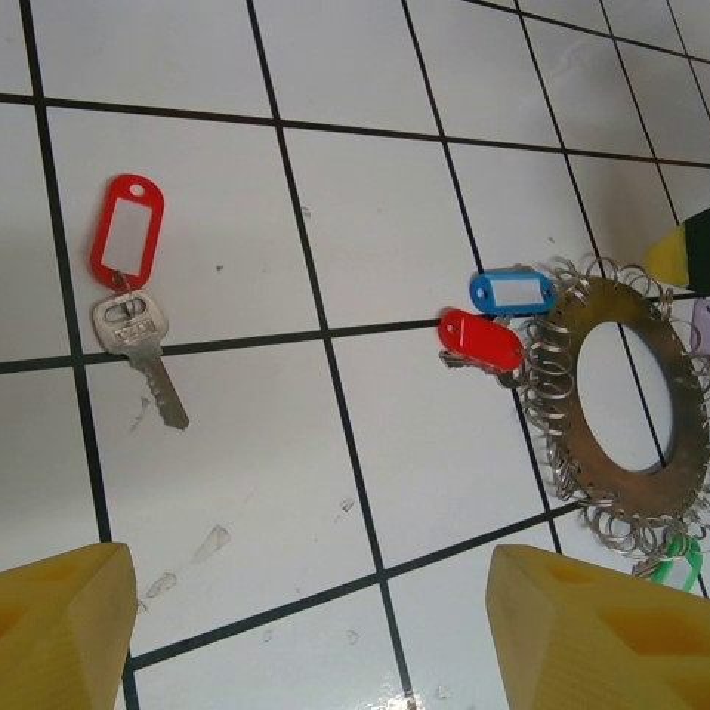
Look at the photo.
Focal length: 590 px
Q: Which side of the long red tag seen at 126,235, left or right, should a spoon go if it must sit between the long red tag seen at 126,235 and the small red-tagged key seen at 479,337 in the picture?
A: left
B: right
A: B
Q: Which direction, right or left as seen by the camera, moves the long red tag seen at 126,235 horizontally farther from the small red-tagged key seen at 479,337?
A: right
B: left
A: B
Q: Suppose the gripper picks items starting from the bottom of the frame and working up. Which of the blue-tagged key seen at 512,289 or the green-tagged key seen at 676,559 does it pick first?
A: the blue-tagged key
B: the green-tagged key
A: B
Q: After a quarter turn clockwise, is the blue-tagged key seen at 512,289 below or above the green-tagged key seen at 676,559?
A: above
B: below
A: A
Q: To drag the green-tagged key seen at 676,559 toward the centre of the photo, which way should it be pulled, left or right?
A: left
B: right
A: A
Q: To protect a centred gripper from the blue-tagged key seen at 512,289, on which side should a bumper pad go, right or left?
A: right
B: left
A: A
